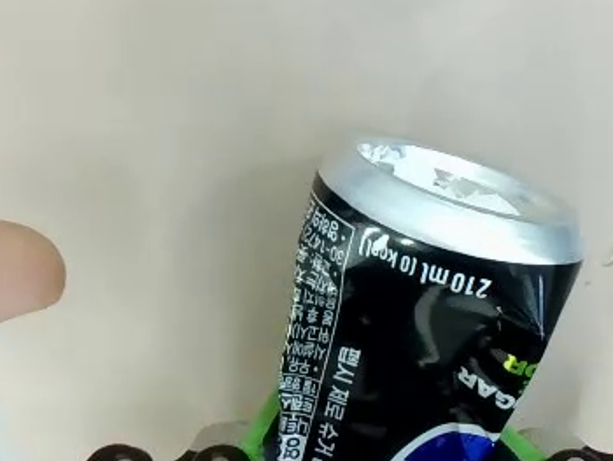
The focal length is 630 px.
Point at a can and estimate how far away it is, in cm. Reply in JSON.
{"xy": [435, 274], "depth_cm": 9.6}
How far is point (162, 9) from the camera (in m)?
0.14
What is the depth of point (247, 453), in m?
0.11
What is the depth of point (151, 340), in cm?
16.3
